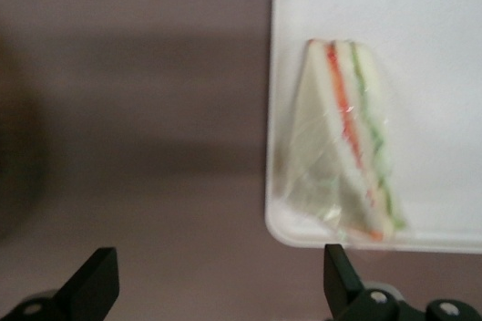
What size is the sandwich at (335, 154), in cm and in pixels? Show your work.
Actual size ~ 17.0 cm
Endpoints: (315, 39), (349, 234)
Size in pixels = sqrt((349 - 315)**2 + (234 - 39)**2) = 198 px
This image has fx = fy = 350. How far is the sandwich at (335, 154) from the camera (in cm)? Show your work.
Distance = focal length * actual size / size in pixels = 350 * 17.0 / 198 = 30.1 cm
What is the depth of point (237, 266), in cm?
37.0
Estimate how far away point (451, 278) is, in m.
0.367
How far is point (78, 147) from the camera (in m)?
0.324
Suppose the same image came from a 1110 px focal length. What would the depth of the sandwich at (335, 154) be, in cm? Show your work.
Distance = focal length * actual size / size in pixels = 1110 * 17.0 / 198 = 95.3 cm
